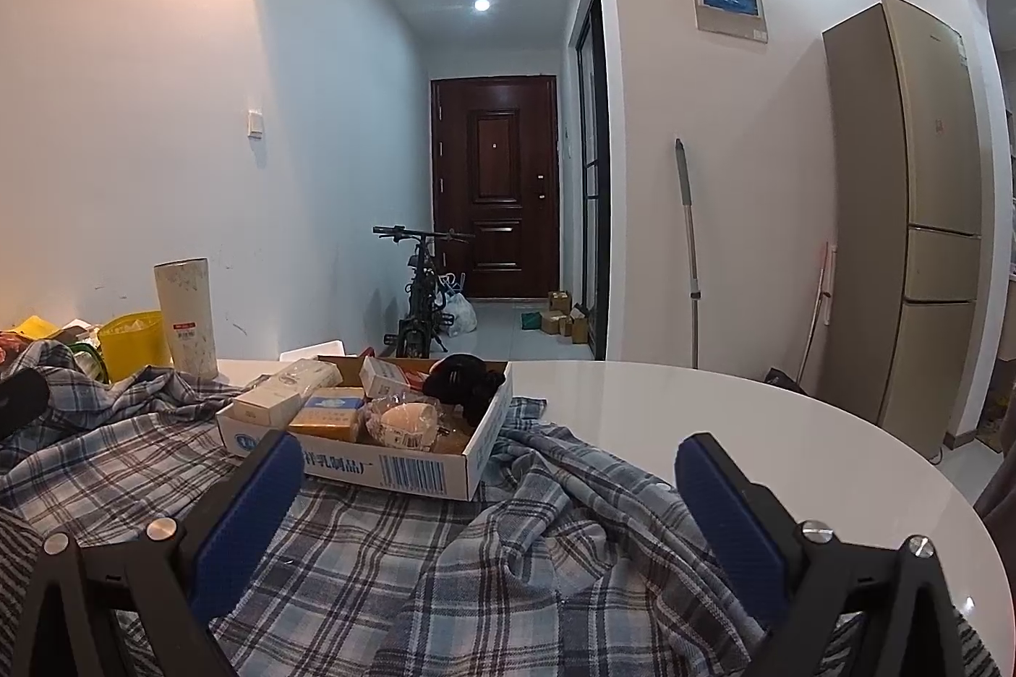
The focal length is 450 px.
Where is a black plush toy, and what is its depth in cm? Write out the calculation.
Pixel: (460, 379)
Edges: (450, 404), (480, 359)
Span in the image = sqrt((480 - 450)**2 + (404 - 359)**2) = 54 px
True span ~ 5.0 cm
Distance from the camera = focal length * true span / span in the image = 450 * 5.0 / 54 = 41.7 cm
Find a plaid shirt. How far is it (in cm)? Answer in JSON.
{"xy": [578, 584], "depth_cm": 21.0}
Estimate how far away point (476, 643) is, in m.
0.178
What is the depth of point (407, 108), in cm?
325.1
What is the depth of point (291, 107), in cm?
152.8
